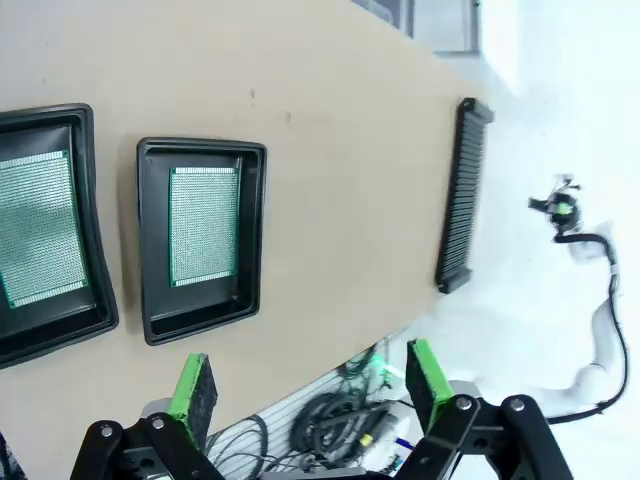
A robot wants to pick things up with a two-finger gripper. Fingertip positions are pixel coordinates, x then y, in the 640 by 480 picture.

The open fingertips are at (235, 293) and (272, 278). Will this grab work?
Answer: No

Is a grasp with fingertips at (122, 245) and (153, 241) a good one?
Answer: Yes

